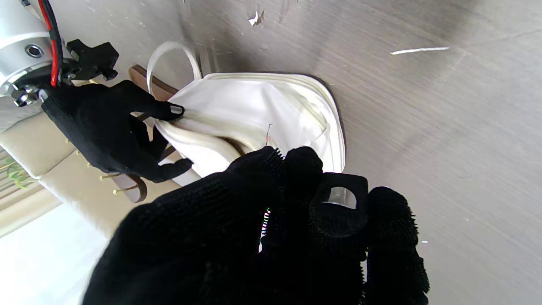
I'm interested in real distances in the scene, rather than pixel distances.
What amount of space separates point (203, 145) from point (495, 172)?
0.26 metres

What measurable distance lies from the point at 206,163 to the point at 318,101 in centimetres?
14.2

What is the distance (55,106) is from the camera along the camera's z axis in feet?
0.75

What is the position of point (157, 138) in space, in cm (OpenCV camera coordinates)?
(-13.5, -3.0, 28.9)

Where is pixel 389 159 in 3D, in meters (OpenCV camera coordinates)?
(0.123, -0.002, 0.229)

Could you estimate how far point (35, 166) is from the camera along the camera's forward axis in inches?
24.60

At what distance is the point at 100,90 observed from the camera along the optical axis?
0.761 ft

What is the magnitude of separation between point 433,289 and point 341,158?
250 millimetres

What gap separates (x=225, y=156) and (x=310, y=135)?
0.302 feet

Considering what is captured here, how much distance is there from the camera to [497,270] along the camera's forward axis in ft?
0.75

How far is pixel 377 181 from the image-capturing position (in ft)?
0.85

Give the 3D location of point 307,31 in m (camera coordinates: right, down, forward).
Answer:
(0.036, -0.111, 0.197)

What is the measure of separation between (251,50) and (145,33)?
0.25m

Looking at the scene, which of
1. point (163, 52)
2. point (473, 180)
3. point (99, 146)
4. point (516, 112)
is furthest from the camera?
point (163, 52)

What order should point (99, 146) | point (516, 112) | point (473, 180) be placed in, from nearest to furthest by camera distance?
point (516, 112)
point (473, 180)
point (99, 146)

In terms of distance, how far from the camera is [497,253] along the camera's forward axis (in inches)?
8.53

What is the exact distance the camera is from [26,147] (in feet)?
2.13

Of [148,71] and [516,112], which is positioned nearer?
[516,112]

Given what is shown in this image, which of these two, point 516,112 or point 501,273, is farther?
point 501,273

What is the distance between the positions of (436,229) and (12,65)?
0.45m

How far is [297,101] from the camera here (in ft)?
0.79

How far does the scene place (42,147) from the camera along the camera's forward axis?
65.7cm

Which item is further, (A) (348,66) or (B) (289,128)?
(B) (289,128)
